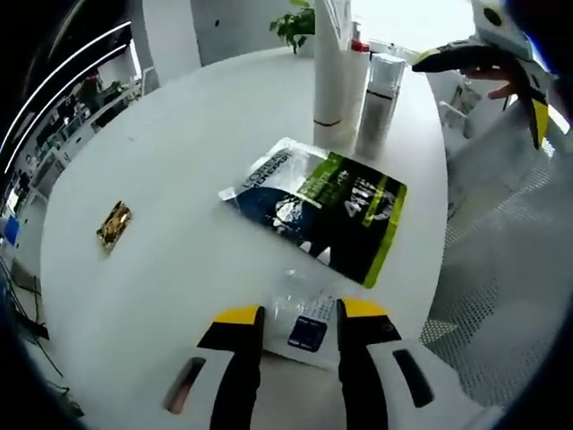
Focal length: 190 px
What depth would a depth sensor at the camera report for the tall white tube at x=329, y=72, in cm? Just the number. 14.0
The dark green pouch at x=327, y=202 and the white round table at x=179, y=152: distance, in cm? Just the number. 22.3
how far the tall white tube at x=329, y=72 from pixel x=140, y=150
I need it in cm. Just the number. 34.3
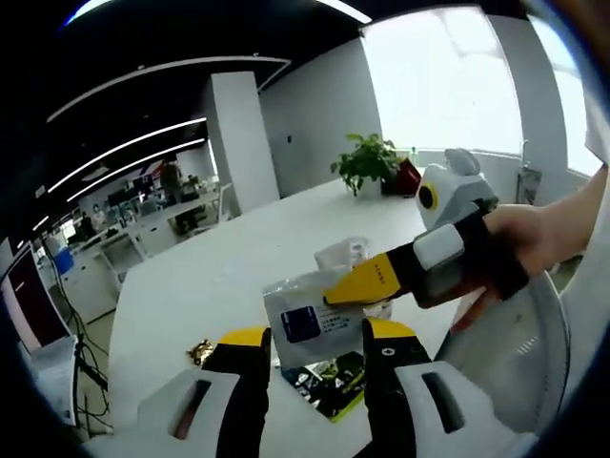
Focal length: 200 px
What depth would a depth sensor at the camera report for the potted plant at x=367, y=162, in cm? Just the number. 92.7
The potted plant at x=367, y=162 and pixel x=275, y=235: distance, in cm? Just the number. 55.9
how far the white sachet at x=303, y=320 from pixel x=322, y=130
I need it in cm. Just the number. 312.5
